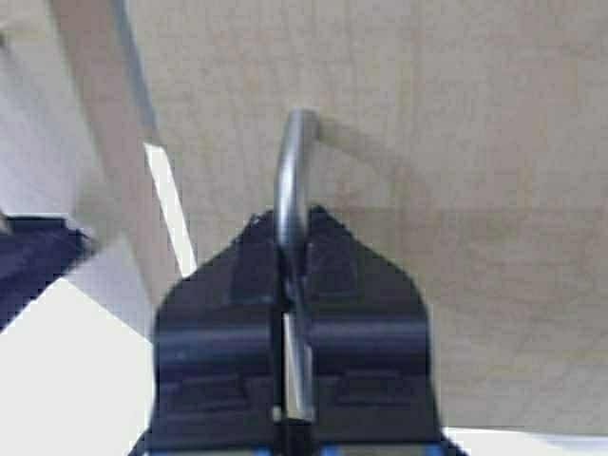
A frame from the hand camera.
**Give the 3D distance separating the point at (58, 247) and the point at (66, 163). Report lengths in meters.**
About 0.049 m

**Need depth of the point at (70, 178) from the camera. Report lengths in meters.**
About 0.275 m

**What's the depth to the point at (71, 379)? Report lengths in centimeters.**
About 59.7 cm

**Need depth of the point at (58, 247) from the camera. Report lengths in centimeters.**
About 29.4 cm

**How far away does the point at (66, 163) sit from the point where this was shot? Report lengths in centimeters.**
About 26.7 cm

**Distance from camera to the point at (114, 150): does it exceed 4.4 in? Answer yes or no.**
Yes

